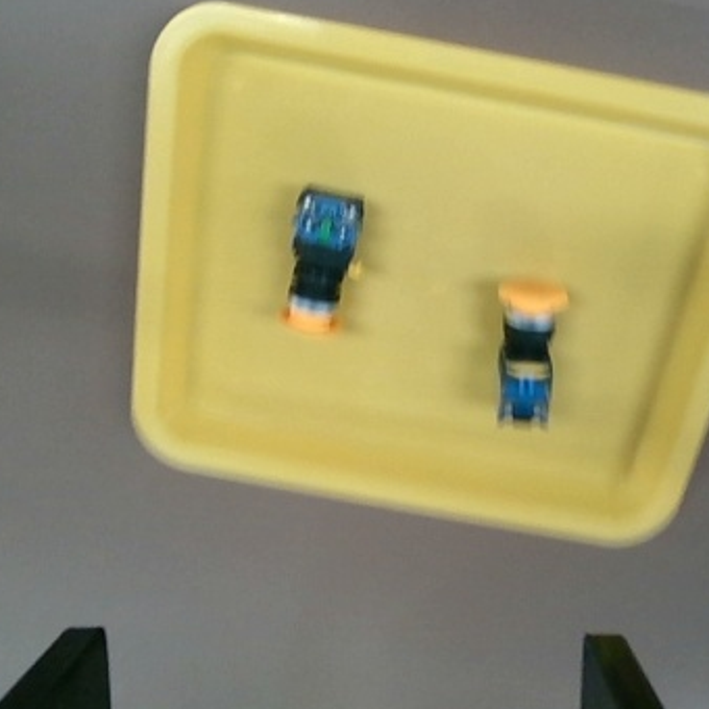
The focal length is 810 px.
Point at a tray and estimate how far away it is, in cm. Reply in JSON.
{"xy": [176, 232], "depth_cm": 45.3}
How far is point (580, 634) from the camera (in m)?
0.554
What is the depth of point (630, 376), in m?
0.483
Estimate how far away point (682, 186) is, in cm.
43.9
